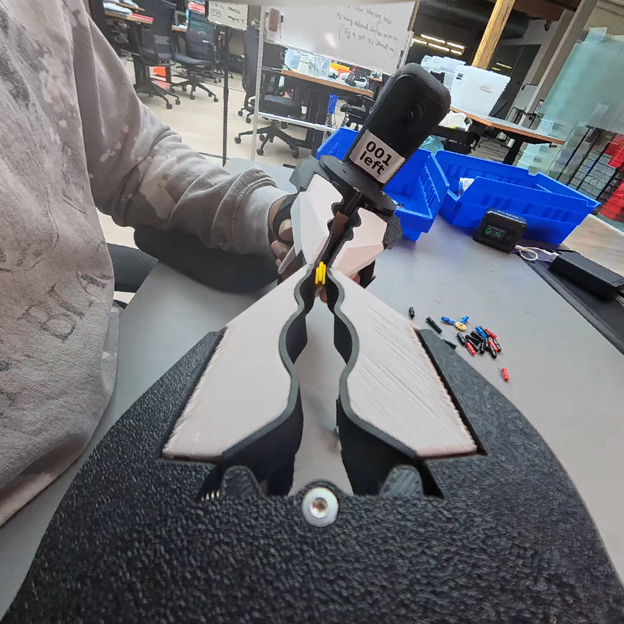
[request] the spot at pixel [311, 182] further from lens than the spot at pixel [271, 327]
Yes or no?
[reply] yes
[request] Of the spot at pixel [469, 293] and the spot at pixel [186, 95], which has the smaller depth? Reply in plain English.
[reply] I'd say the spot at pixel [469, 293].
[request] The spot at pixel [133, 143] closer than 20 inches to the lens? Yes or no?
[reply] yes
